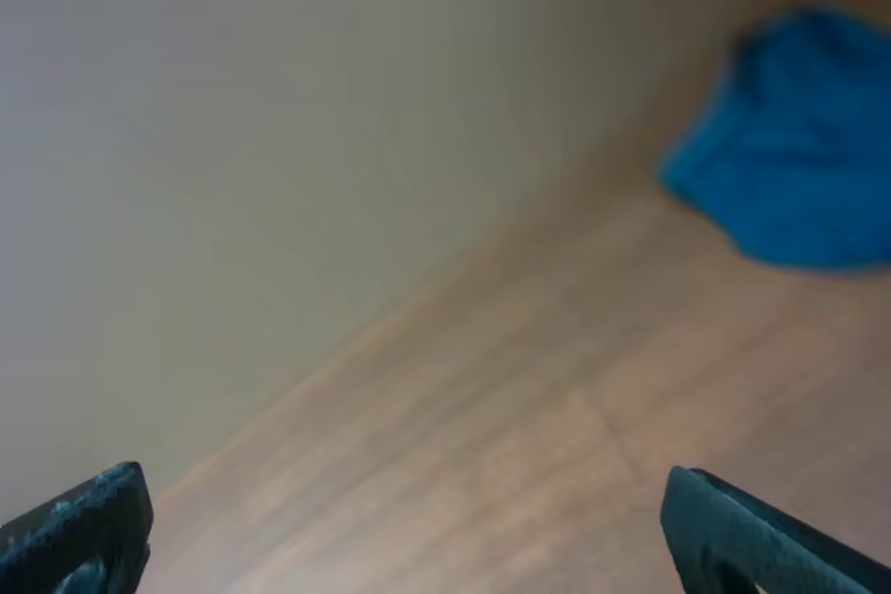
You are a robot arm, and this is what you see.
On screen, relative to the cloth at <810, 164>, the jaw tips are lower.
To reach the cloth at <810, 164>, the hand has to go right.
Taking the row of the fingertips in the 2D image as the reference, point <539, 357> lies above it.
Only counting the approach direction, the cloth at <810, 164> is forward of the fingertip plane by 0.30 metres.
